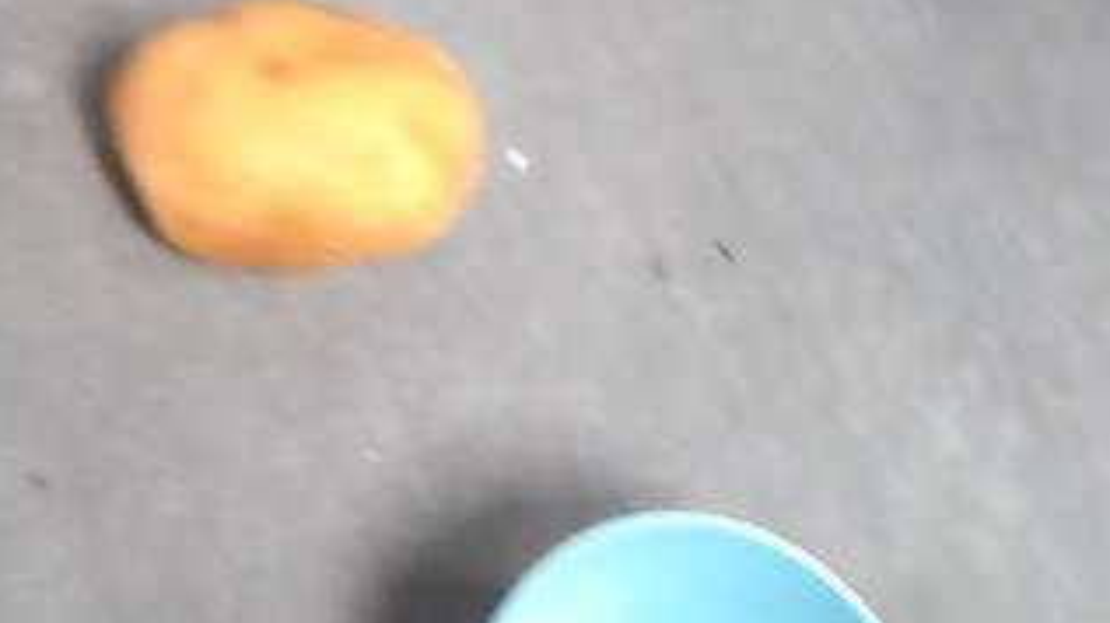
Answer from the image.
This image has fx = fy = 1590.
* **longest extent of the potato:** 9cm
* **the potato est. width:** 6cm
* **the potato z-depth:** 37cm
